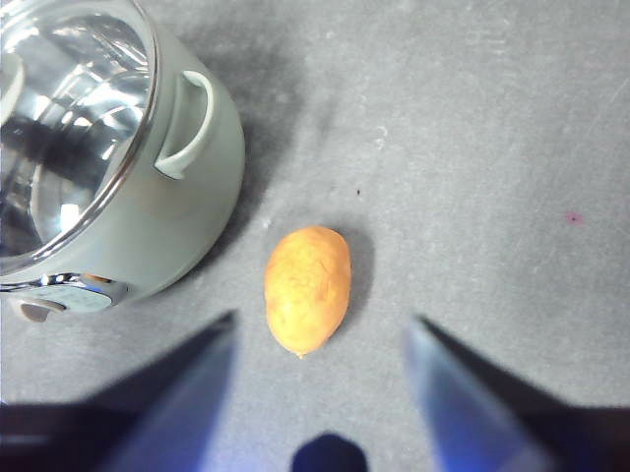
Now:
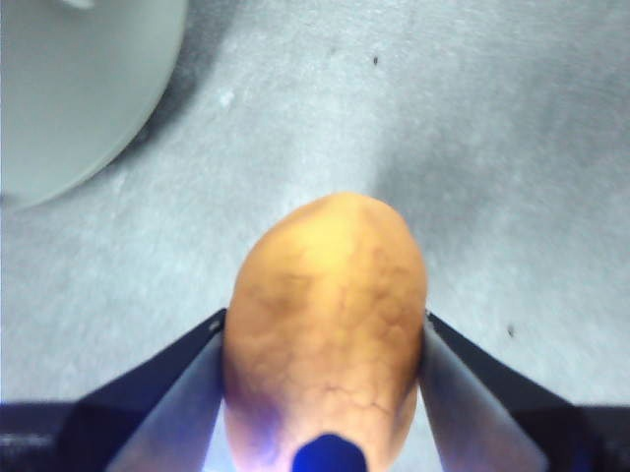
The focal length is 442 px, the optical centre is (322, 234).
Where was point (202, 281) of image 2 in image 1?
[246, 347]
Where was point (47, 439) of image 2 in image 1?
on the gripper
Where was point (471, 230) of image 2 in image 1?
[430, 299]
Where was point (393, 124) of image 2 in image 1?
[371, 230]
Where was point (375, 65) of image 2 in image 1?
[358, 194]
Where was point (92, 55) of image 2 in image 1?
[183, 202]
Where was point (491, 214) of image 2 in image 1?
[444, 287]
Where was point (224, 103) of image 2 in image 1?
[265, 227]
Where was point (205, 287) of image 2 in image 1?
[248, 351]
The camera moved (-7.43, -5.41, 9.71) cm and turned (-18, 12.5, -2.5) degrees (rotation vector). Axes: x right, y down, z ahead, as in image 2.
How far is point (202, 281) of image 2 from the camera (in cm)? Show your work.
Match in image 1: (246, 347)
Lens distortion: small
With the camera's turn undone = (246, 347) rotated by (18, -12.5, 2.5) degrees = (142, 202)
Parallax in y = 202 - 281 = -79 px
Pixels from centre = 202 - 234 = -32 px
Depth = (focal length · move down - pixels from centre · move ahead) / parallax = (442 · (-5.41) - (-32) · 9.71) / (-79) = (-2391.22 - (-310.72)) / (-79) = -2080.5 / (-79) = 26.3 cm
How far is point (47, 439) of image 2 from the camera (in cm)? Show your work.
Match in image 1: it moves with the camera, so can't triangulate
Depth ≈ 5.2 cm
